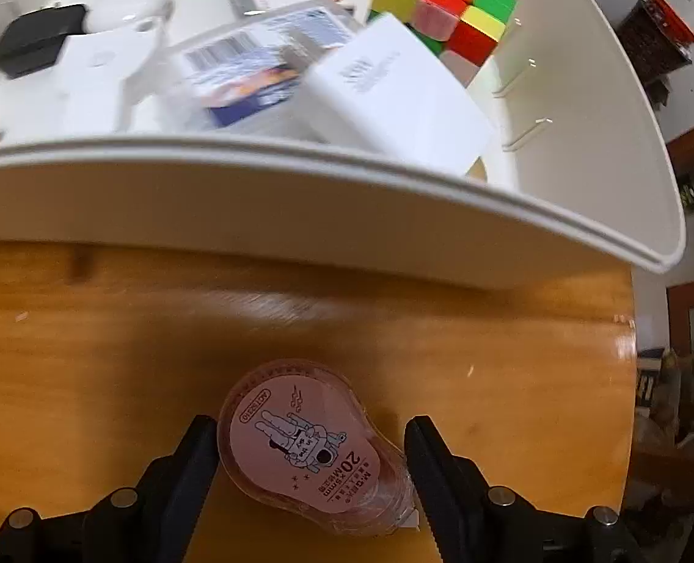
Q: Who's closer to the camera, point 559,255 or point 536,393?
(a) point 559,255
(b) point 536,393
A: a
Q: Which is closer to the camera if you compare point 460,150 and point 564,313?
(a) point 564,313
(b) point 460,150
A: b
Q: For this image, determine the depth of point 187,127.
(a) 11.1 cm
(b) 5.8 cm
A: a
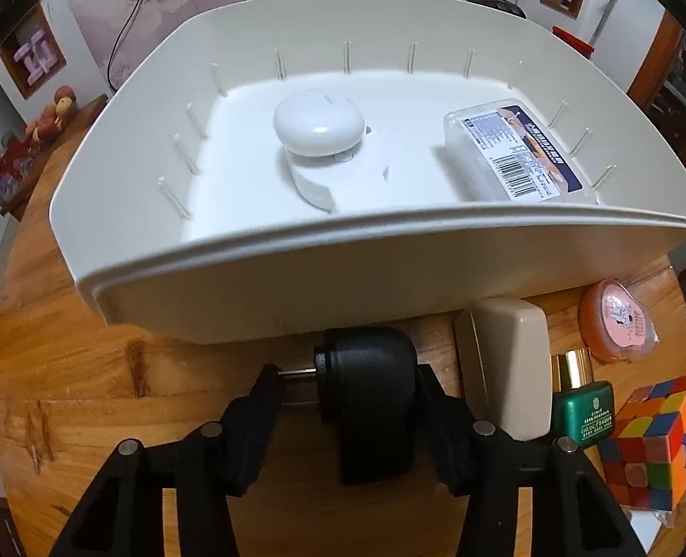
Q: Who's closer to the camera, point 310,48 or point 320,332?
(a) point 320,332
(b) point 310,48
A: a
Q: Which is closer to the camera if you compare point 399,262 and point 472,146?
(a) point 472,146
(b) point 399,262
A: b
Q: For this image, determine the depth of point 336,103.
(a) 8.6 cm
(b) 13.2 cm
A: b
